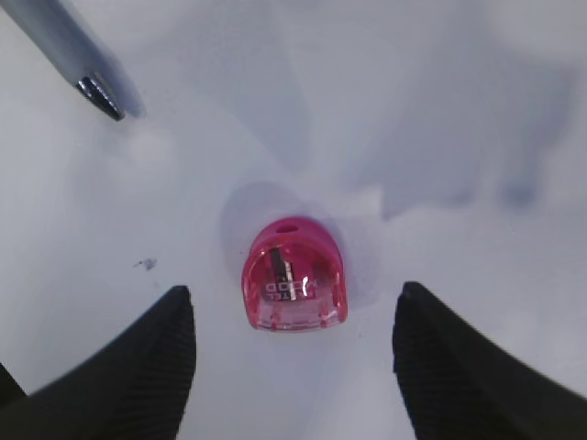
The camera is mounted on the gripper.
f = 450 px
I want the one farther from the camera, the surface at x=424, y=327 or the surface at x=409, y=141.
The surface at x=409, y=141.
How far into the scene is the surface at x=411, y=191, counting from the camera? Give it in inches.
6.3 inches.
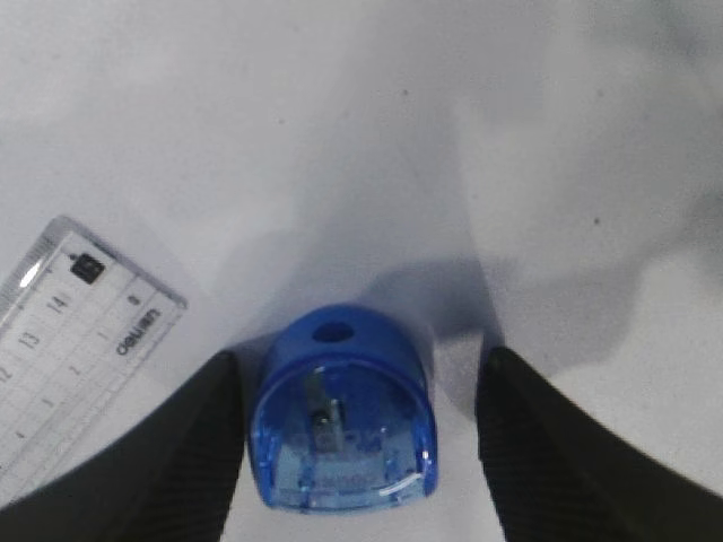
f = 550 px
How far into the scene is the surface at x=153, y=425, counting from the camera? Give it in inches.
3.4 inches.
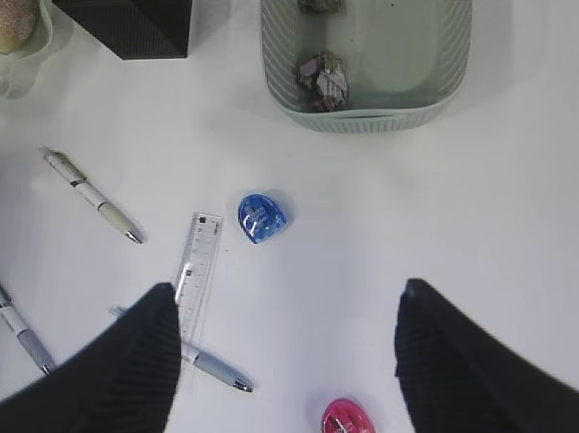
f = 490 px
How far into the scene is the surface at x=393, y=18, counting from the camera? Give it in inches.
17.4 inches.
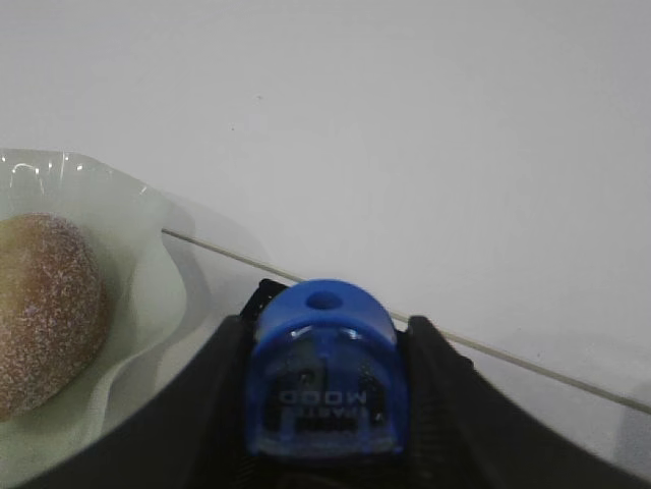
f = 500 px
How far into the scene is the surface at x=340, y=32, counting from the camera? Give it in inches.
20.3 inches.
